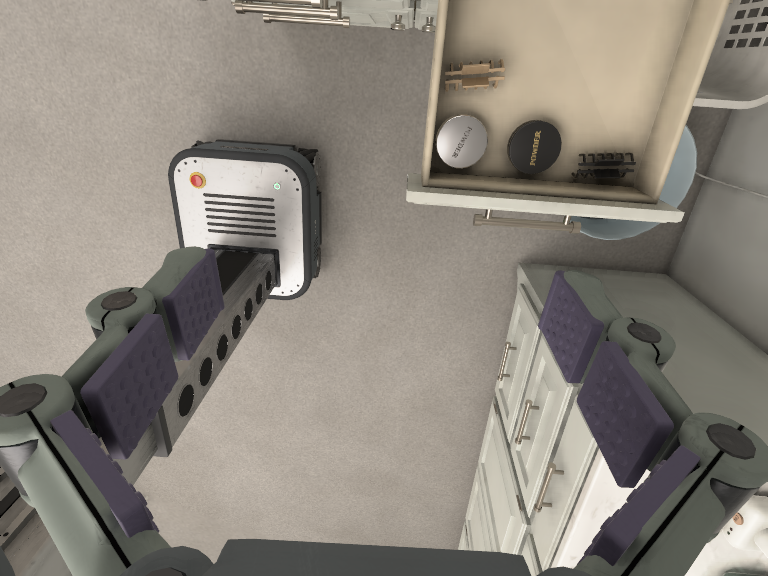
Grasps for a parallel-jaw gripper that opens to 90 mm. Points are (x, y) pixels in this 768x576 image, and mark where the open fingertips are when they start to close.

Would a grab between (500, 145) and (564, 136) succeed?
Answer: Yes

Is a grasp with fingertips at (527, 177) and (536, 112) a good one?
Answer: No

